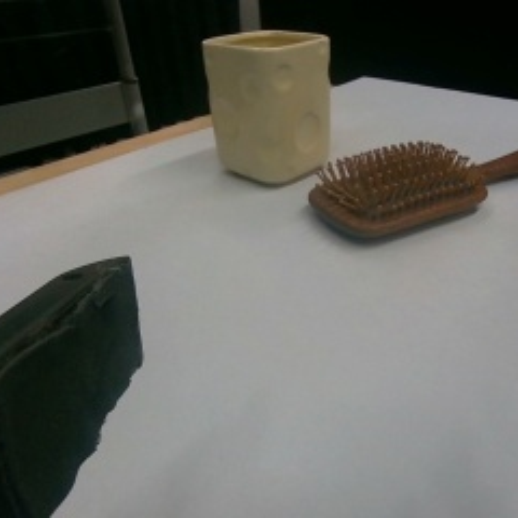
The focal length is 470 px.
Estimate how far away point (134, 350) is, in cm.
8.6
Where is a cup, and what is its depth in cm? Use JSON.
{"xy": [266, 65], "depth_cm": 34.0}
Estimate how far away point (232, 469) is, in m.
0.182
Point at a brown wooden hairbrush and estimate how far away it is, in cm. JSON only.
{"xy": [400, 186], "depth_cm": 33.8}
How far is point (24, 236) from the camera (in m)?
0.335
